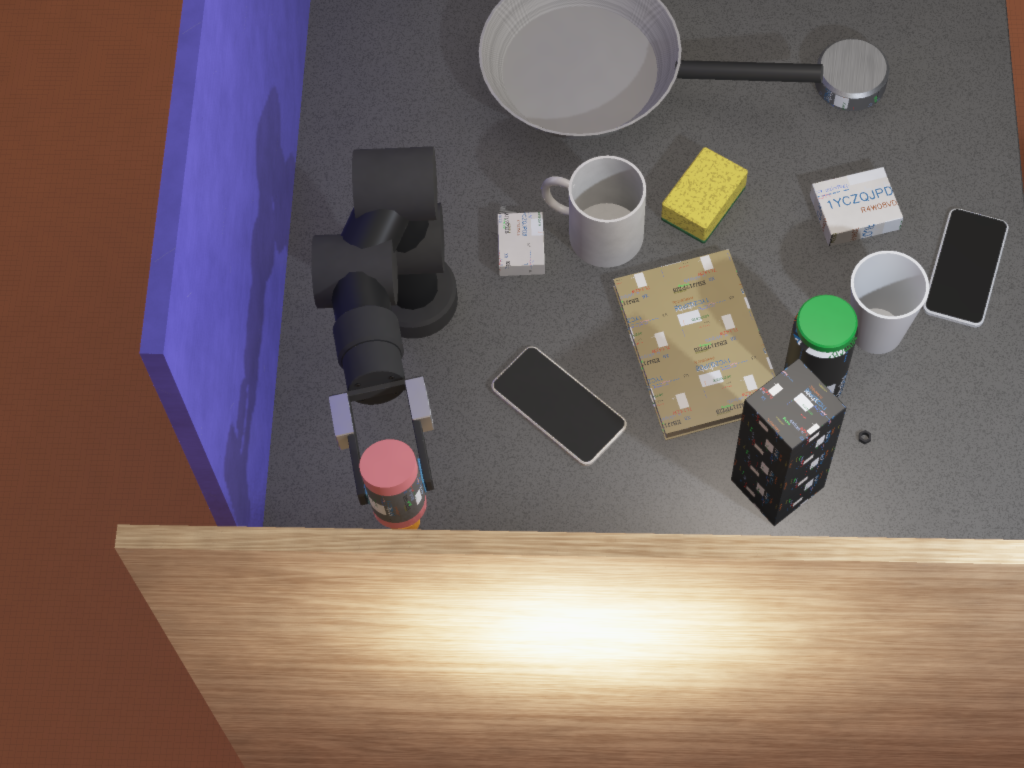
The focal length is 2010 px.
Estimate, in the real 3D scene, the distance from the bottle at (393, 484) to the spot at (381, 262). 0.9 feet
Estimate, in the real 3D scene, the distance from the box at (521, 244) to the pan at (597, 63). 0.9 feet
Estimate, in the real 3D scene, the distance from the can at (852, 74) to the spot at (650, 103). 0.8 feet
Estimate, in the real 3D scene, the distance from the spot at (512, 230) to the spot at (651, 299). 0.6 feet
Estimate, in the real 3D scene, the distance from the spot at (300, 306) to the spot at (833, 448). 2.1 feet
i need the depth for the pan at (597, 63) 7.9 feet
